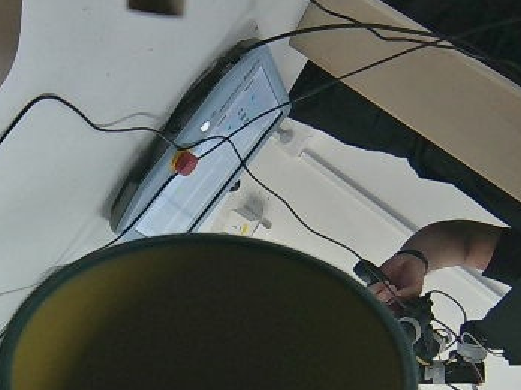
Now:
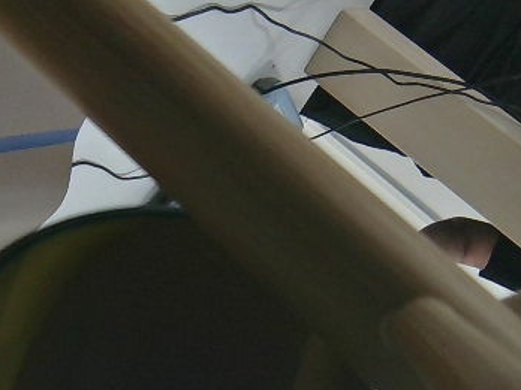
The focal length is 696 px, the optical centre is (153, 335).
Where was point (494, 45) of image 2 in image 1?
[482, 31]
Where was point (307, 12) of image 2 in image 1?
out of view
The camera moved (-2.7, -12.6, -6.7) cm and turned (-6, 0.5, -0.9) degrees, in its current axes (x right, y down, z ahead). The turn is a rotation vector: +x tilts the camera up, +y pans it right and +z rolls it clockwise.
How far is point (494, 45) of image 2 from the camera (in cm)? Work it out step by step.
In image 1: (482, 31)
Lens distortion: small
Corrected for the turn = (482, 31) rotated by (6, -0.5, 0.9) degrees = (497, -53)
Parallax in y = -53 − 45 = -98 px
Pixels from centre = -53 − 335 = -388 px
Depth = (focal length × move down − pixels from centre × move ahead) / parallax = (696 × (-12.6) − (-388) × (-6.7)) / (-98) = (-8769.6 − 2599.6) / (-98) = -11369.2 / (-98) = 116.0 cm
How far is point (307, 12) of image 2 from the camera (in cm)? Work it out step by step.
In image 1: out of view, so can't triangulate
Estimated depth ≈ 84.2 cm
